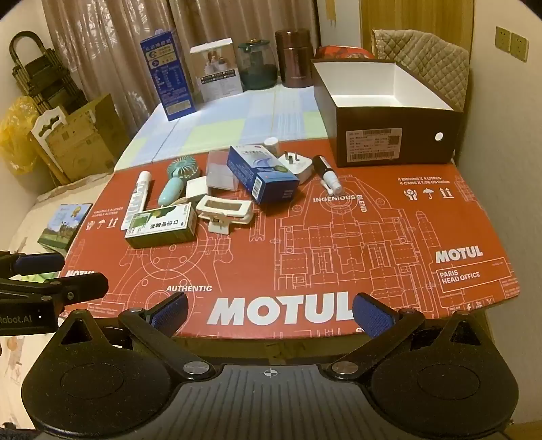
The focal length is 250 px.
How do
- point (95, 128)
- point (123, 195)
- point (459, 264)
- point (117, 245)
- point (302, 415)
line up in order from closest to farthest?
1. point (302, 415)
2. point (459, 264)
3. point (117, 245)
4. point (123, 195)
5. point (95, 128)

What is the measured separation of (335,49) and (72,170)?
1458mm

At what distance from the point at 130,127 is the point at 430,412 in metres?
2.225

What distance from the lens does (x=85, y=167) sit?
3.716 feet

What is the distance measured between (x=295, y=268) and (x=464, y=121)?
1093 mm

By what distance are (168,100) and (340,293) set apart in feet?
2.274

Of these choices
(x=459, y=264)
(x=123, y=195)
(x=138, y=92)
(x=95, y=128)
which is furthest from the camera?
(x=138, y=92)

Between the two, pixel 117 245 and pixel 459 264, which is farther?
pixel 117 245

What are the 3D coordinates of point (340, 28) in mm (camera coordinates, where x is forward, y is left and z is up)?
(808, -314, 897)

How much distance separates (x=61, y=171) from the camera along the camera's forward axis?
3.658 ft

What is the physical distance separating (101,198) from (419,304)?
0.654m

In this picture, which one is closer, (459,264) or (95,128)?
(459,264)

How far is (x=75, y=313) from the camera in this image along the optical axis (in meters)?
0.070

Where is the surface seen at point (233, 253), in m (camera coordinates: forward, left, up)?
(0.351, 0.049, -0.027)

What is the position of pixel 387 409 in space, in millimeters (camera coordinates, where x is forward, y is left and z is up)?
(40, -25, -37)

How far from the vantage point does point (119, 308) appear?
0.318 m

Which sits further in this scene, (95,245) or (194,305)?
(95,245)

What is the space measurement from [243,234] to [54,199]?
145.1 cm

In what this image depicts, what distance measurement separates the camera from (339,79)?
585mm

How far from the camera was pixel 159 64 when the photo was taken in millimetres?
541

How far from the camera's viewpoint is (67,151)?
3.398ft

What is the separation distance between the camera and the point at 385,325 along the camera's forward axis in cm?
9.4

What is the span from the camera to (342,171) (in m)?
0.428
